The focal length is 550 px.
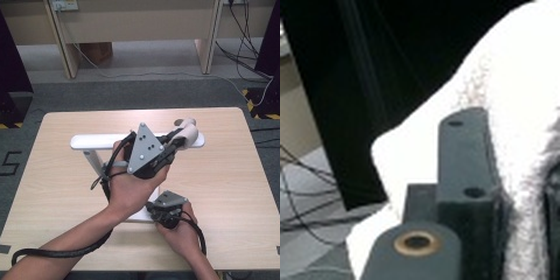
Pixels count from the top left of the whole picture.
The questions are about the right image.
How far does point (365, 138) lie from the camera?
1.69 metres

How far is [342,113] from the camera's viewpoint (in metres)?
1.63

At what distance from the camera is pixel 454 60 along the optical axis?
4.755ft

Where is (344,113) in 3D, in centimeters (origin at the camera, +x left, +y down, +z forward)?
(21.6, -7.9, 163.8)

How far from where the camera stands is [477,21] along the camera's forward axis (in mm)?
1345

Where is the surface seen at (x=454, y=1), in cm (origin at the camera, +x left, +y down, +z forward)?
(-8.8, -34.6, 136.2)

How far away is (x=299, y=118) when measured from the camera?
1.89 metres

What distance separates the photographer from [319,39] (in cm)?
153.1

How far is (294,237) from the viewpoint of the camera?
2.13m

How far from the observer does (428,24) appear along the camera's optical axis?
144.9 cm

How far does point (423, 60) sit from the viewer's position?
1.52 meters
